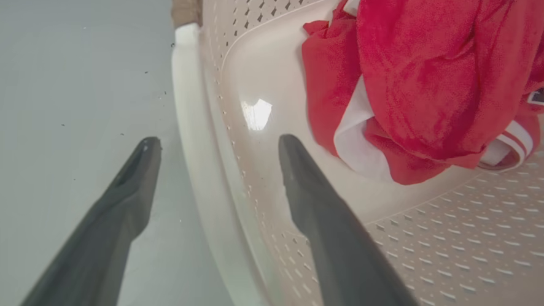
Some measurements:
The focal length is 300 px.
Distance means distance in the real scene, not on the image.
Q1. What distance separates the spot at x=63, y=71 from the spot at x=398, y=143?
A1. 288 millimetres

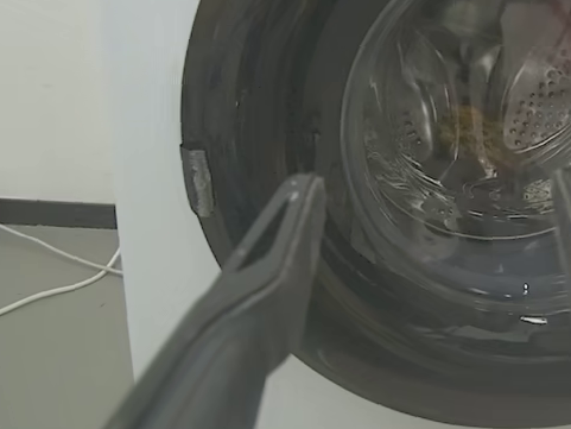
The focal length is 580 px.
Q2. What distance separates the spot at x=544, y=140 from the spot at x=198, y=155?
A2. 272 millimetres

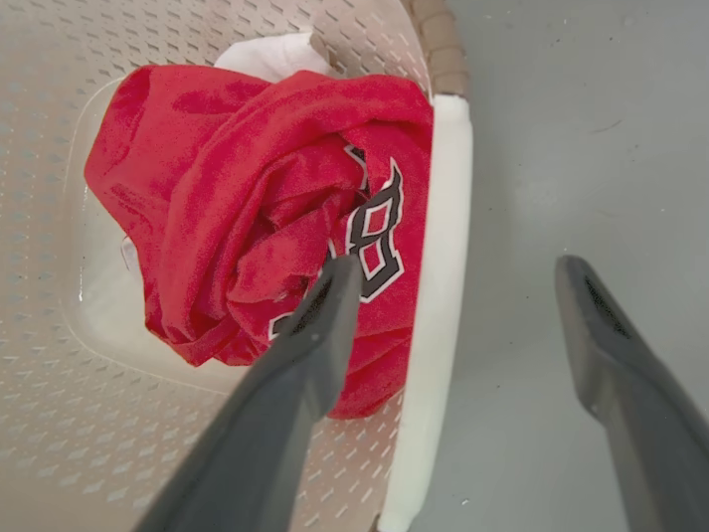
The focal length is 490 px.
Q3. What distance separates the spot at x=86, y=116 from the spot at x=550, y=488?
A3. 377 millimetres

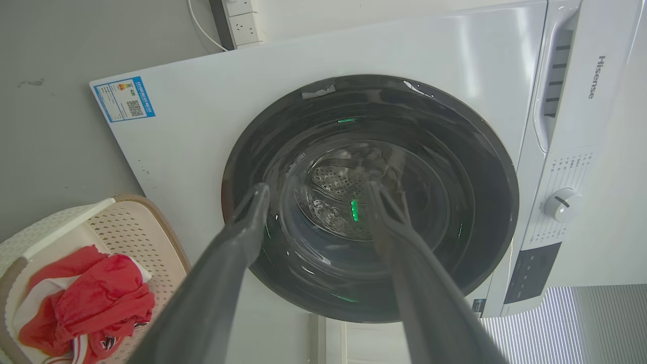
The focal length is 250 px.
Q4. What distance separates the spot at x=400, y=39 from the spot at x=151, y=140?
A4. 478 millimetres

